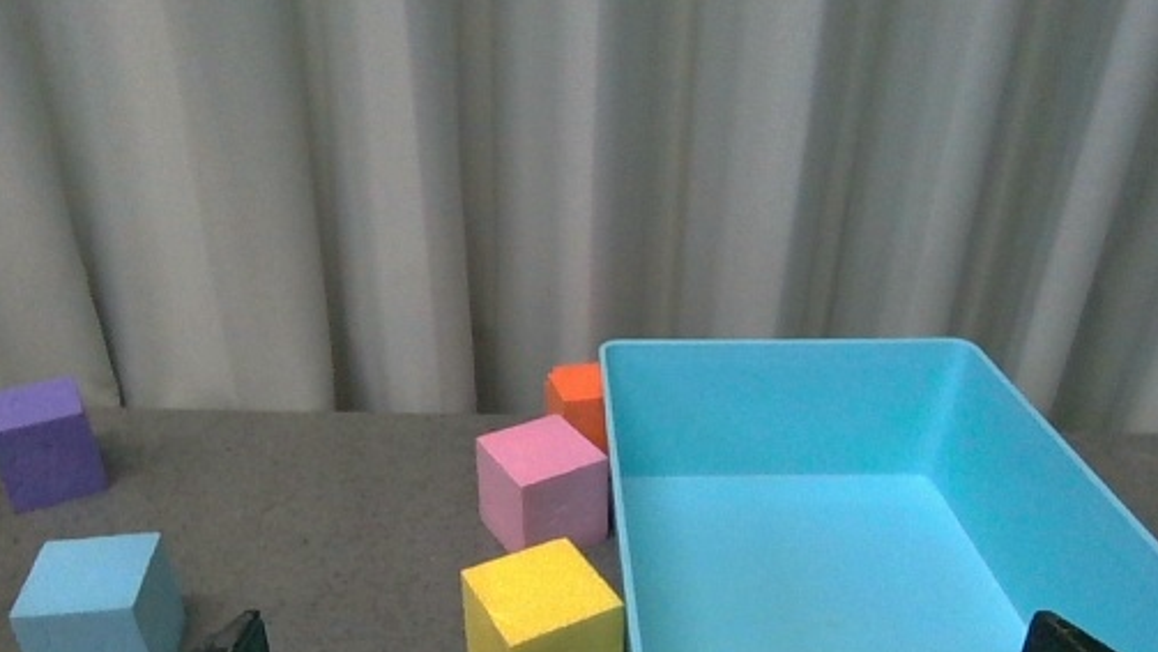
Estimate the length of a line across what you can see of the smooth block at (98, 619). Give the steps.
Actual size ~ 8.4 cm
Edges: (13, 628), (182, 611)
Apparent size = sqrt((182 - 13)**2 + (628 - 611)**2) = 170 px
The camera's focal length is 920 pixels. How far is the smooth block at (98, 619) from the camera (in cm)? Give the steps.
Depth = focal length * actual size / apparent size = 920 * 8.4 / 170 = 45.5 cm
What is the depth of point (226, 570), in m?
0.553
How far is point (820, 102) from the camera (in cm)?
61.2
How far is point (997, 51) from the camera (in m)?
0.581
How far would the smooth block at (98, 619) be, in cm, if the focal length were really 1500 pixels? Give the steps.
Depth = focal length * actual size / apparent size = 1500 * 8.4 / 170 = 74.1 cm
